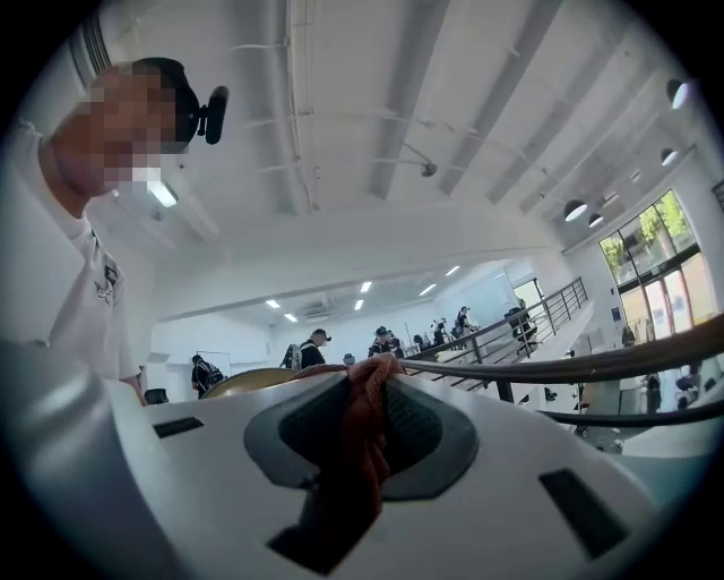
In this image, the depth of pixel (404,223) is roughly 2.73 m.
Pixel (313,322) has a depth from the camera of 5.90 m.
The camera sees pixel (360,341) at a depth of 5.89 m.
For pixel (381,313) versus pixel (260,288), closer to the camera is pixel (260,288).
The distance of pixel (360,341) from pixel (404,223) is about 4.40 m.
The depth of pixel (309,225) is 2.44 m.
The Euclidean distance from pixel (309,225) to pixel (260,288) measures 1.16 m.
